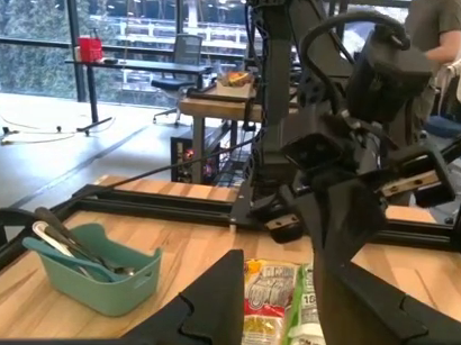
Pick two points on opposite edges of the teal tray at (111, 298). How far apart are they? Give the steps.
Real size: about 18.1 cm
Edges: (25, 238), (154, 291)
Apparent size = sqrt((154 - 25)^2 + (291 - 238)^2) = 139 px
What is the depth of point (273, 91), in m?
0.594
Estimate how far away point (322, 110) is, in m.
0.304
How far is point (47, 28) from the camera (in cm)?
443.2
